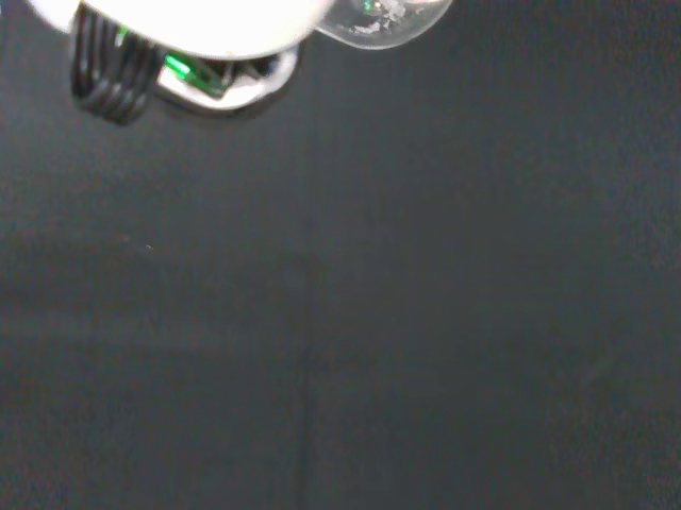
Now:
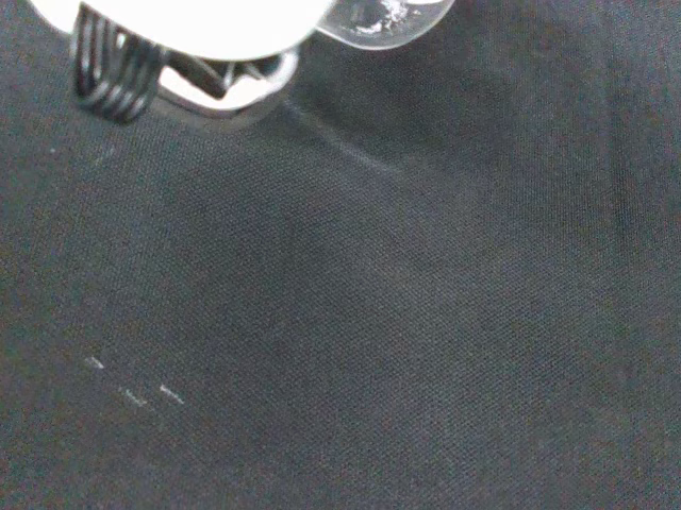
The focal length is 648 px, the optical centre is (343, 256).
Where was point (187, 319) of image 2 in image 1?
[156, 225]
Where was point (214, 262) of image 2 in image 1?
[165, 208]
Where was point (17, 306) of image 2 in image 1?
[100, 220]
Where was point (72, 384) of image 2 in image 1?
[120, 243]
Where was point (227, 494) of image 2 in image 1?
[172, 276]
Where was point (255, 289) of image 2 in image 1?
[179, 216]
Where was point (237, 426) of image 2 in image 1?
[175, 258]
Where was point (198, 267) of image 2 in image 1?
[159, 209]
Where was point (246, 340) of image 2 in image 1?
[177, 232]
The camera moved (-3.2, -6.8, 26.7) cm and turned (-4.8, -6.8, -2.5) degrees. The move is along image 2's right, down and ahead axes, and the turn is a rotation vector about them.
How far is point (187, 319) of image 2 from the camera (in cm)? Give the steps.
In image 1: (156, 225)
Lens distortion: small
Without the rotation = (156, 225) rotated by (4.8, 6.8, 2.5) degrees = (238, 165)
Disparity in y = 165 - 319 = -154 px
Pixels from centre = 165 - 256 = -91 px
Depth = (focal length · move down - pixels from centre · move ahead) / disparity = (648 · (-6.8) - (-91) · 26.7) / (-154) = (-4406.4 - (-2429.7)) / (-154) = -1976.7 / (-154) = 12.8 cm
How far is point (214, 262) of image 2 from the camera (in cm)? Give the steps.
In image 1: (165, 208)
Lens distortion: small
Without the rotation = (165, 208) rotated by (4.8, 6.8, 2.5) degrees = (248, 149)
Disparity in y = 149 - 262 = -113 px
Pixels from centre = 149 - 256 = -107 px
Depth = (focal length · move down - pixels from centre · move ahead) / disparity = (648 · (-6.8) - (-107) · 26.7) / (-113) = (-4406.4 - (-2856.9)) / (-113) = -1549.5 / (-113) = 13.7 cm
